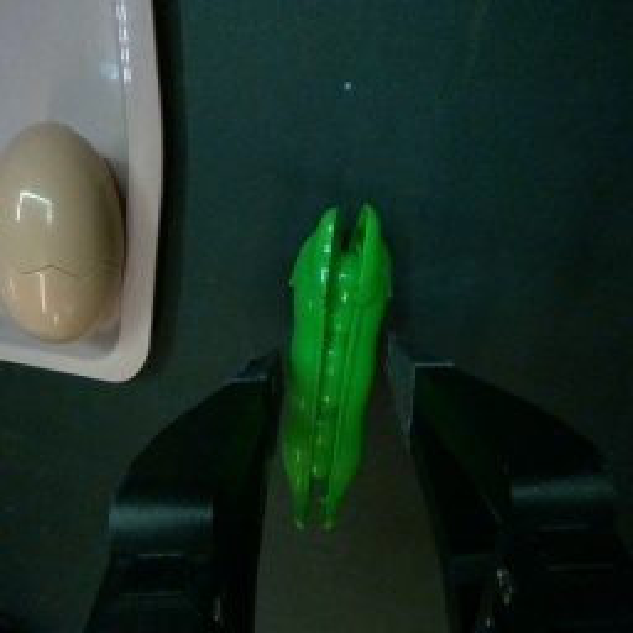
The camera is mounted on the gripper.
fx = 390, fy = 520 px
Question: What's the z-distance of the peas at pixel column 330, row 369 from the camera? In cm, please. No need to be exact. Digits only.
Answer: 14

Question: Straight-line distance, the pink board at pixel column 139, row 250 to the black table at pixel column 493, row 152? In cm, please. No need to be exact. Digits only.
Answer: 15

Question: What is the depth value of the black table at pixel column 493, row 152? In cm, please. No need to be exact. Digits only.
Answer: 15

